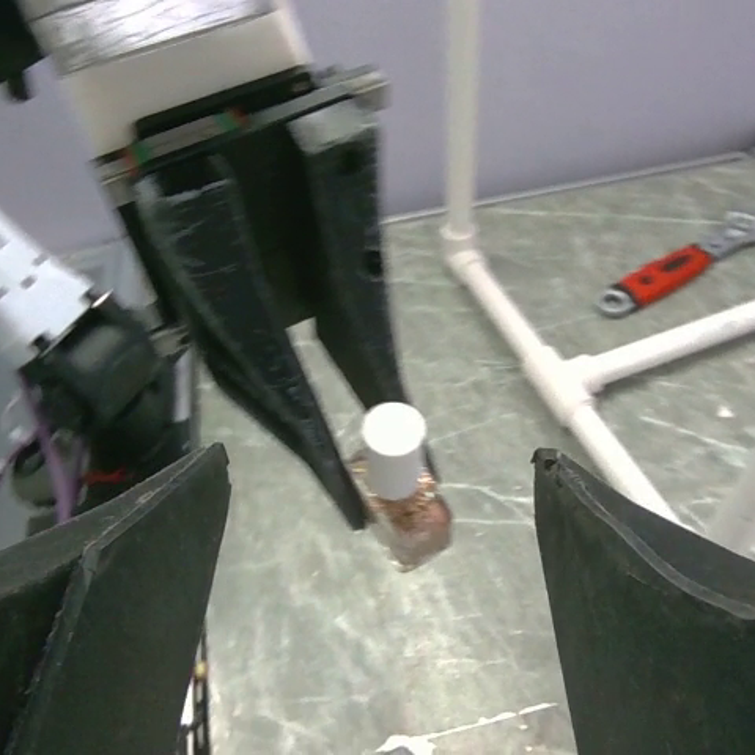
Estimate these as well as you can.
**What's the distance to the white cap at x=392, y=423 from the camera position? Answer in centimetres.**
Around 17.4 centimetres.

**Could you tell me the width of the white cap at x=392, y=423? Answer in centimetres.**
Close to 1.4 centimetres.

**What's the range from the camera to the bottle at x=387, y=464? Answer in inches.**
6.8 inches.

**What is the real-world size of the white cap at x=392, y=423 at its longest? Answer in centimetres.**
Roughly 2.6 centimetres at its longest.

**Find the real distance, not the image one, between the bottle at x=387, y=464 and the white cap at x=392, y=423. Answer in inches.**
It's about 0.4 inches.

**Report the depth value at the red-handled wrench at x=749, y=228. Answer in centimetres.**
Close to 69.6 centimetres.

